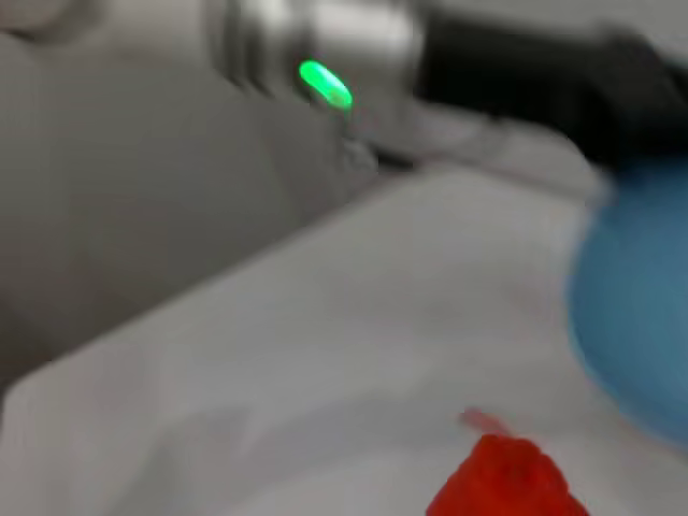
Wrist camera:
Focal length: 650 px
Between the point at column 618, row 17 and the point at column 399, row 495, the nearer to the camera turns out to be the point at column 399, row 495.
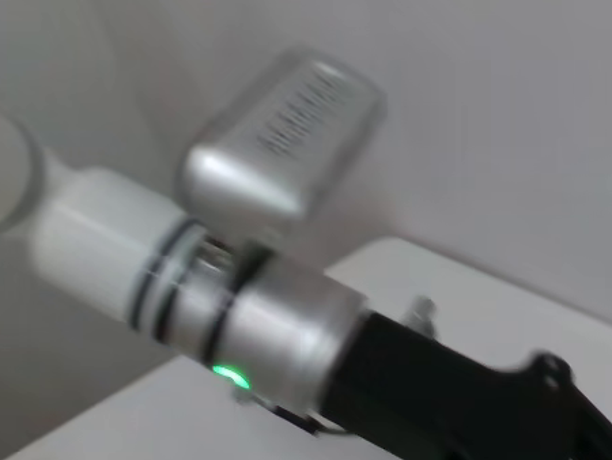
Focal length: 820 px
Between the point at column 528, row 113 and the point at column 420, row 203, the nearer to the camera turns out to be the point at column 528, row 113.
